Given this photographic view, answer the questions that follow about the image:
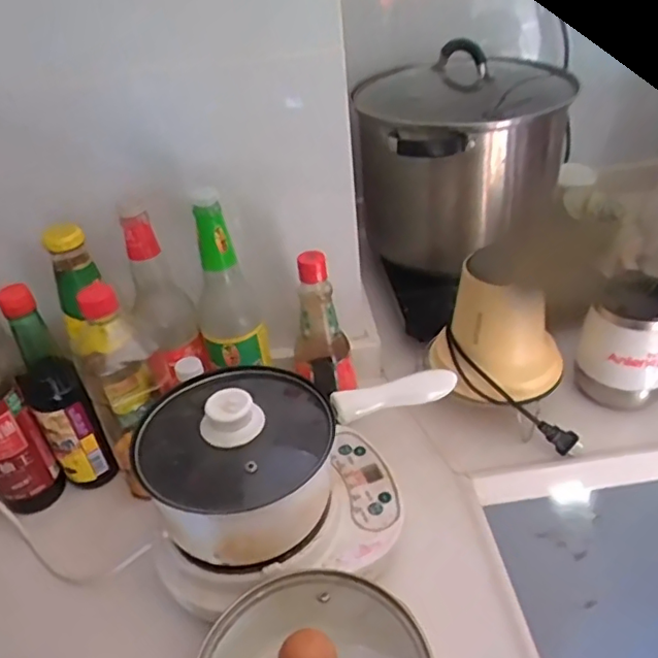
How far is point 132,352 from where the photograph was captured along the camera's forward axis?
1.989ft

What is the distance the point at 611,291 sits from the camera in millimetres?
703

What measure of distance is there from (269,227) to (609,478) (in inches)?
18.49

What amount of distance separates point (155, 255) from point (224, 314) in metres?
0.096

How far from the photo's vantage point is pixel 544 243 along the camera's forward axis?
0.870 metres

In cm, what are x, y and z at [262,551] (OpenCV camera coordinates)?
(-5.4, 17.9, 49.0)

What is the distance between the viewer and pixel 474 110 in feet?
3.452

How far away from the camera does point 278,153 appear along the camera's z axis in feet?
2.358

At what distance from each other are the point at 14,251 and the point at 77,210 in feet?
0.279

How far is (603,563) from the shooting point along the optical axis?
0.882 metres

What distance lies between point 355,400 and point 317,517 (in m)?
0.106

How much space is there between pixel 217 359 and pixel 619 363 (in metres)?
0.440

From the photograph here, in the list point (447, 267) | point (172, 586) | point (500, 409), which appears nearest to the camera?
point (172, 586)

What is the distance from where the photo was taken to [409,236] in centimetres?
88.2

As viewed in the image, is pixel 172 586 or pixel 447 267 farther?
pixel 447 267

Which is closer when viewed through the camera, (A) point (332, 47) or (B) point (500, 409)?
(A) point (332, 47)

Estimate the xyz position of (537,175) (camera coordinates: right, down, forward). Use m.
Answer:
(0.282, -0.207, 0.823)

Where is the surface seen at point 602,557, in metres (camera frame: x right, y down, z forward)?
(0.391, 0.326, 0.869)

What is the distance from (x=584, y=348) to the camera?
0.699 metres

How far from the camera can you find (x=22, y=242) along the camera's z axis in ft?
2.172

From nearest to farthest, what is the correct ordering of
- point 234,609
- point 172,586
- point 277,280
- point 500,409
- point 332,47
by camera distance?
1. point 234,609
2. point 172,586
3. point 332,47
4. point 500,409
5. point 277,280

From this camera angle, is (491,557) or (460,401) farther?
(460,401)

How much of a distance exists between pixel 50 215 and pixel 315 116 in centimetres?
30.6
